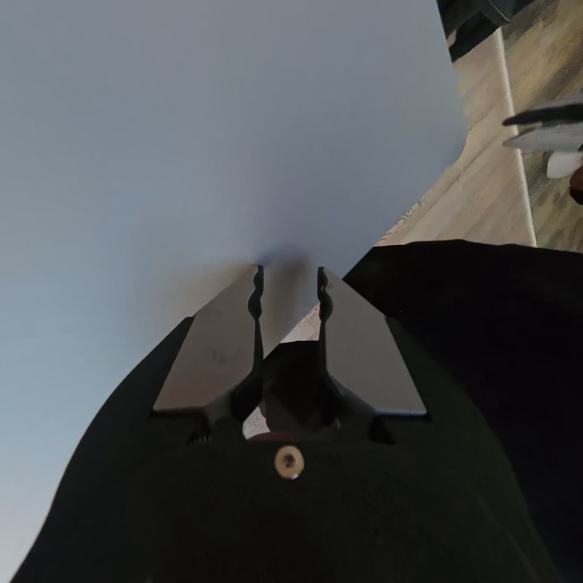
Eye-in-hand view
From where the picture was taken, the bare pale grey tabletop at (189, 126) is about 12.4 centimeters away.
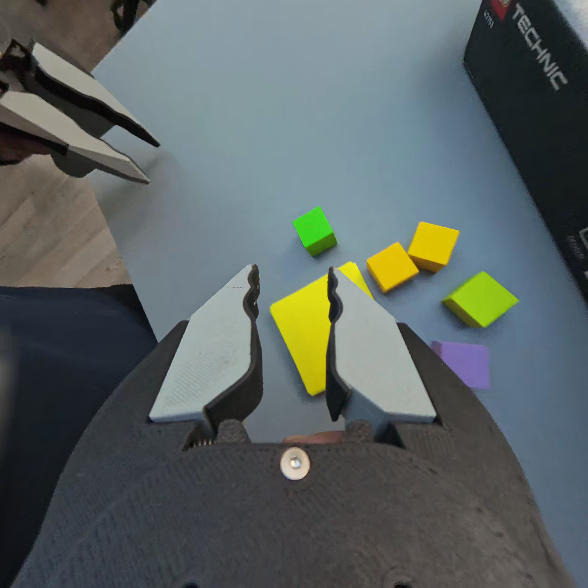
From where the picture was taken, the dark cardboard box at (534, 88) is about 14.6 centimeters away.
